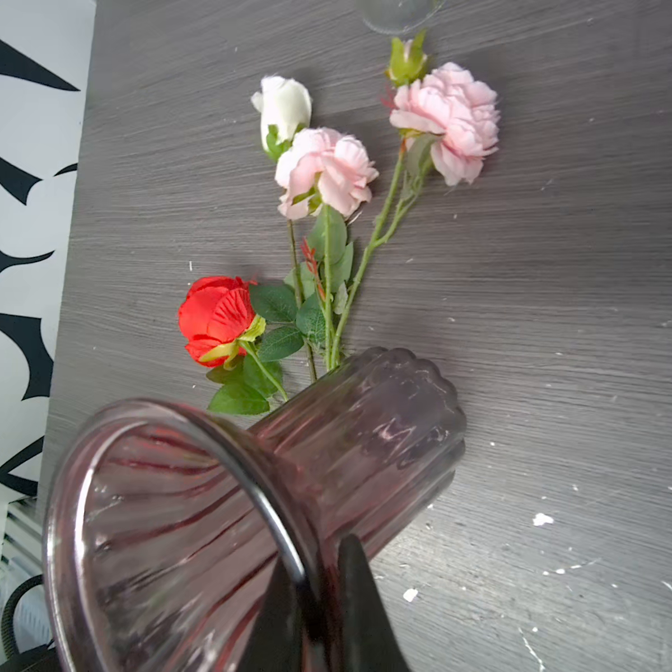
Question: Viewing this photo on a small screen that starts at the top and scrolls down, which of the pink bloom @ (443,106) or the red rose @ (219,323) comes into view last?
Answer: The red rose

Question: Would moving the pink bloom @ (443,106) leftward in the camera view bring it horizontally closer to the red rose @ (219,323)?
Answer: Yes

